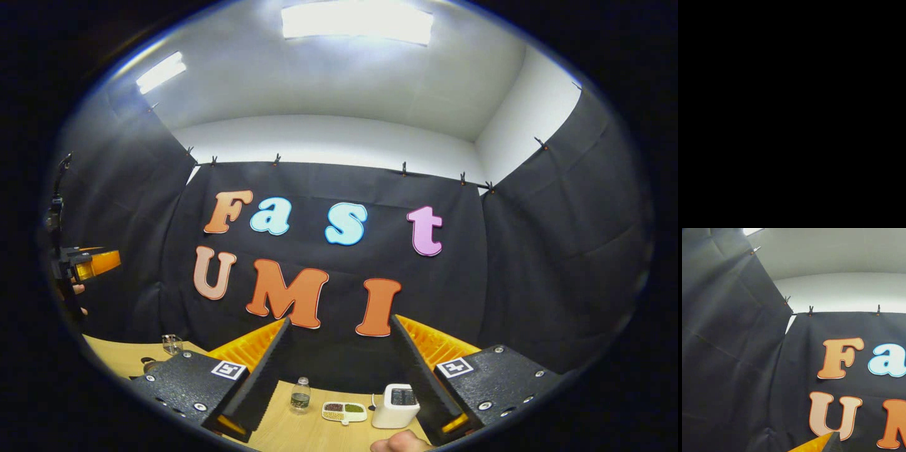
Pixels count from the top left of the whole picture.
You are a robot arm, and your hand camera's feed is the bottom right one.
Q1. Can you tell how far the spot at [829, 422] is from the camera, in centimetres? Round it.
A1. 74 centimetres

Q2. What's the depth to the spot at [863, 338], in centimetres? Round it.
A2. 99 centimetres

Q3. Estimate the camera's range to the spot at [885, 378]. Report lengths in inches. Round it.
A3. 28 inches

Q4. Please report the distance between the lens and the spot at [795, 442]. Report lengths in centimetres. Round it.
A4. 77 centimetres

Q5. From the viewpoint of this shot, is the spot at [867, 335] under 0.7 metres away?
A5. no

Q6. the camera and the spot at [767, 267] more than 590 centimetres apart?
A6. no

